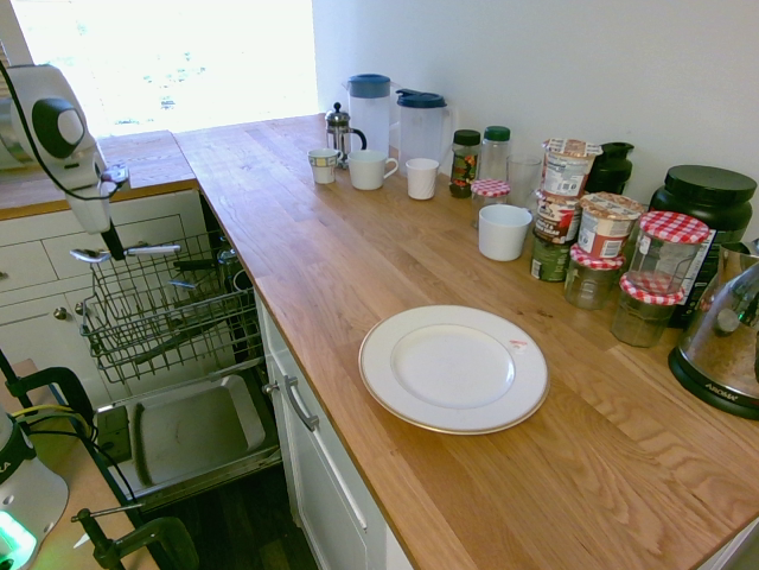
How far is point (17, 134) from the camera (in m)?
0.643
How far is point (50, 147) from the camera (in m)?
0.661
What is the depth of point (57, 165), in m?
0.684
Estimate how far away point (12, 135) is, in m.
0.642
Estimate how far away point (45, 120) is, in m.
0.655
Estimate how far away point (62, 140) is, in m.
0.672
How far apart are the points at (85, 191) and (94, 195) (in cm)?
1.4
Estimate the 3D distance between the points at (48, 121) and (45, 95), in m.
0.065
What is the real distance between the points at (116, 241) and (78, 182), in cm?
15.9
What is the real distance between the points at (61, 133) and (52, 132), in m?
0.012
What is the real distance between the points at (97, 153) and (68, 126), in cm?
10.8
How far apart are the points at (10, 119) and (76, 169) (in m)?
0.128
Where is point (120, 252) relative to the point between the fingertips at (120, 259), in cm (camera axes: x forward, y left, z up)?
-1.8, -1.0, 1.3
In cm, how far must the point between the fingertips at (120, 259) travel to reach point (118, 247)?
3.6
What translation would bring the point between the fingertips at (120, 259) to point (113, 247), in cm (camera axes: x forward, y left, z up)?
-3.1, -0.4, 2.1
